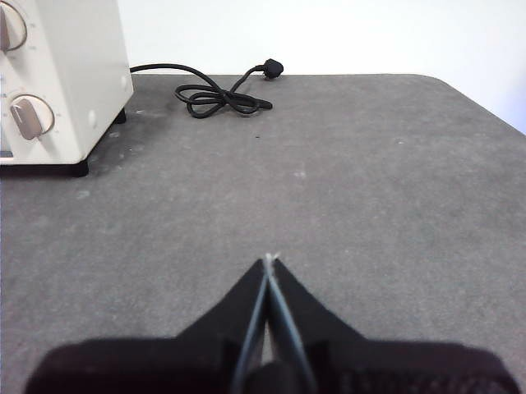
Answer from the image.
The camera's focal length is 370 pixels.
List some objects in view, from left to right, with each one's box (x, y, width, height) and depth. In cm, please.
- white toaster oven: [0, 0, 133, 166], 33.0 cm
- black power cord: [130, 59, 154, 59], 55.9 cm

